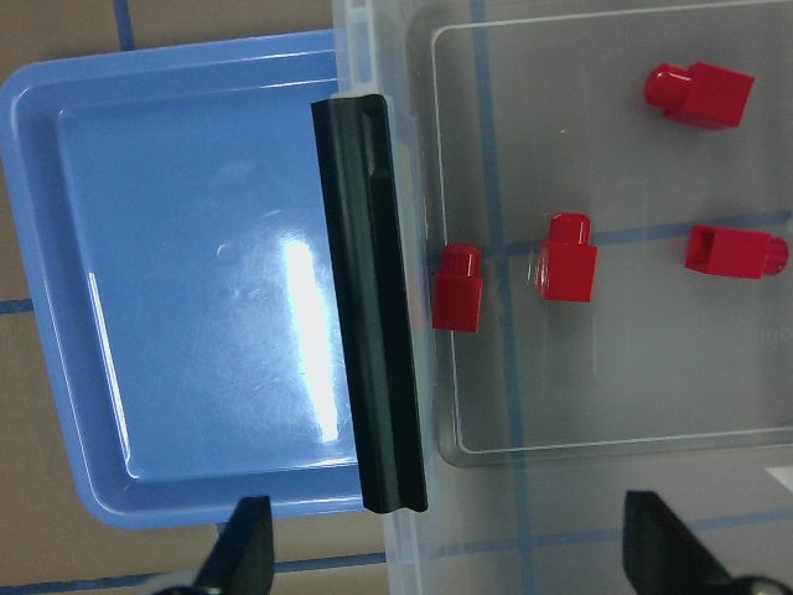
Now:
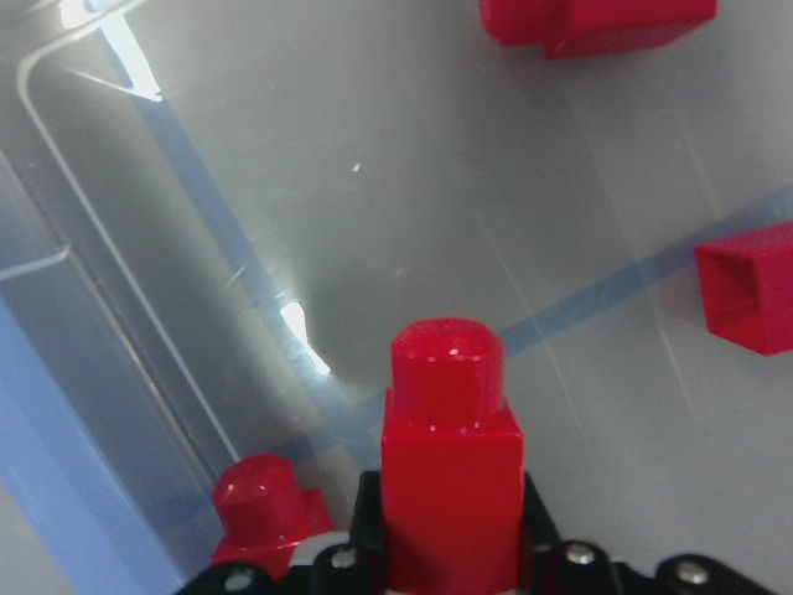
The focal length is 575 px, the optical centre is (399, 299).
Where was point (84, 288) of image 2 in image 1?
[416, 137]
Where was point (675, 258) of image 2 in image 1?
[682, 229]
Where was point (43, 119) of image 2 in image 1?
[433, 54]
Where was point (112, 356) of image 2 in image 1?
[416, 172]
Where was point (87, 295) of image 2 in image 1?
[416, 140]
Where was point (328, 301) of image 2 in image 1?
[519, 187]
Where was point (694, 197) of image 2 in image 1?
[701, 204]
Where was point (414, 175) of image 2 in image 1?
[583, 145]
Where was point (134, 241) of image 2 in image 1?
[446, 124]
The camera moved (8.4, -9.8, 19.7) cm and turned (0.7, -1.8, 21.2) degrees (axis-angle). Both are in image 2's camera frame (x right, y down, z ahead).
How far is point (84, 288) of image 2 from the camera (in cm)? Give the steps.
Same point in image 1: (416, 137)
Lens distortion: small
Without the rotation = (416, 137) rotated by (-0.7, 1.8, -21.2) degrees = (375, 146)
Parallax in x = 375 - 84 = 291 px
Pixels from centre = 375 - 399 = -24 px
Depth = (focal length * move right - pixels from centre * move ahead) / parallax = (575 * 8.4 - (-24) * 19.7) / 291 = (4830 - (-472.8)) / 291 = 5302.8 / 291 = 18.2 cm
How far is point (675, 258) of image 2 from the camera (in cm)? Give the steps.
Same point in image 1: (682, 229)
Lens distortion: small
Without the rotation = (682, 229) rotated by (-0.7, 1.8, -21.2) degrees = (660, 133)
Parallax in y = 133 - 258 = -125 px
Pixels from centre = 133 - 299 = -166 px
Depth = (focal length * move down - pixels from centre * move ahead) / parallax = (575 * (-9.8) - (-166) * 19.7) / (-125) = (-5635 - (-3270.2)) / (-125) = -2364.8 / (-125) = 18.9 cm
